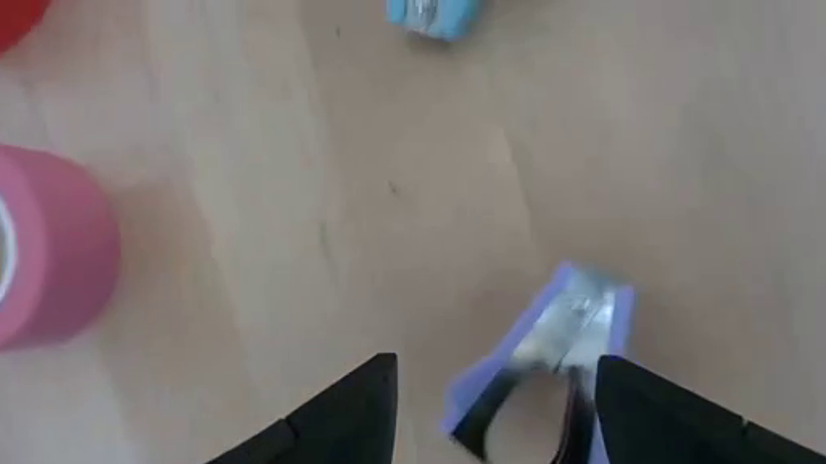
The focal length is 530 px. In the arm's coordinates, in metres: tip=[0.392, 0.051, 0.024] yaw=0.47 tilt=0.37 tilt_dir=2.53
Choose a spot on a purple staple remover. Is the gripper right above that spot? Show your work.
Purple staple remover: pixel (572, 329)
Going straight down, the gripper lands at: (509, 362)
Offset right in the picture ≈ 0.015 m
Offset up in the picture ≈ 0.008 m
Picture right, in the arm's axes = (cos(yaw), sin(yaw)) = (cos(0.47), sin(0.47)) = (0.892, 0.453)
Picture up, in the arm's axes = (-sin(yaw), cos(yaw)) = (-0.453, 0.892)
Move = offset right * picture right + offset up * picture up = 0.015 * (0.892, 0.453) + 0.008 * (-0.453, 0.892) = (0.010, 0.014) m
Goal = tip + move = (0.392, 0.051) + (0.010, 0.014) = (0.402, 0.065) m
Length of the move = sqrt(0.010^2 + 0.014^2) = 0.017 m
Lined up (within 0.02 m)? 0.017 < 0.02, so yes
